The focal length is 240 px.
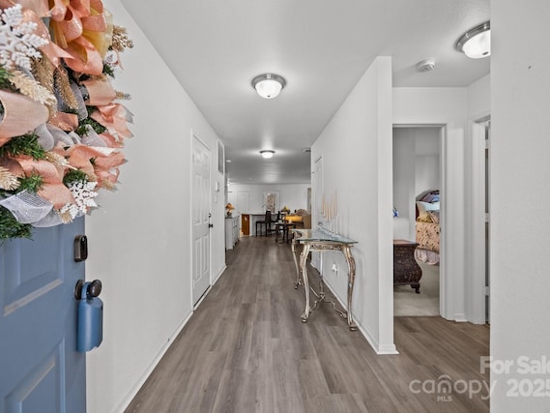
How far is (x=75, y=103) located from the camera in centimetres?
63

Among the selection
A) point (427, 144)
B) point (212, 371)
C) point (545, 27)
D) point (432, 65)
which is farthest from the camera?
point (427, 144)

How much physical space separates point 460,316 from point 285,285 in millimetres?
2160

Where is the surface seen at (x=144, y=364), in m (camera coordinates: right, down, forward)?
(-0.91, 1.10, 1.67)

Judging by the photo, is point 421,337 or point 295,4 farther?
point 421,337

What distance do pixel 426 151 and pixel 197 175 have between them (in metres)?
5.08

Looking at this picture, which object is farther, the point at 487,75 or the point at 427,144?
the point at 427,144

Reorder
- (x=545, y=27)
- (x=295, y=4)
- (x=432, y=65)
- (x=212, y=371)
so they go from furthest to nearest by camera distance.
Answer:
(x=432, y=65) → (x=212, y=371) → (x=295, y=4) → (x=545, y=27)

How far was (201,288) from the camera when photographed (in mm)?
3166

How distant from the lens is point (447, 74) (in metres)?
2.39

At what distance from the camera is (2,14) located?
1.36ft

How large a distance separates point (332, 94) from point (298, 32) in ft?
3.73

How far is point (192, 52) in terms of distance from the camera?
76.8 inches

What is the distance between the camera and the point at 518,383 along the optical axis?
0.84 metres

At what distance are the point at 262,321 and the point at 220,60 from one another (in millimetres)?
2543

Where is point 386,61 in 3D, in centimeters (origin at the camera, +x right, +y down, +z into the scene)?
(94, -123, 206)

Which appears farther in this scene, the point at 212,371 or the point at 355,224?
the point at 355,224

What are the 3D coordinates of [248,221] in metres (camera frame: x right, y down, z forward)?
(-1.21, 0.71, 11.11)

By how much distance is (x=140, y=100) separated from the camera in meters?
1.64

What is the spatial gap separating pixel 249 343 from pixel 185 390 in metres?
0.66

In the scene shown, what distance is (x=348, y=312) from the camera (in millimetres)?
2482

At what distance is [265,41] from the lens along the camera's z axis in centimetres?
183

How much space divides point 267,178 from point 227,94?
7368 mm
